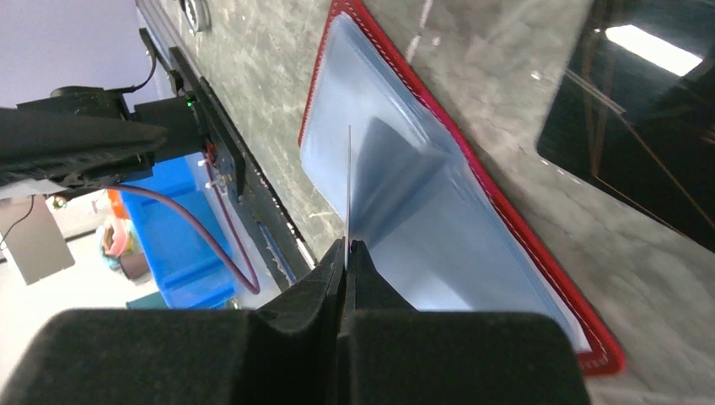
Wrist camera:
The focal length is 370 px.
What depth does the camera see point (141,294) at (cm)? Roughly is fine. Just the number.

282

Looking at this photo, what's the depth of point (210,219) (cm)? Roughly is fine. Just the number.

60

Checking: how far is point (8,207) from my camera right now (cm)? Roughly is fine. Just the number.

78

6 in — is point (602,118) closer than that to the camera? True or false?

true

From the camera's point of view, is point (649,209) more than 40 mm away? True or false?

true

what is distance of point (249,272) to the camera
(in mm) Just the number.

504

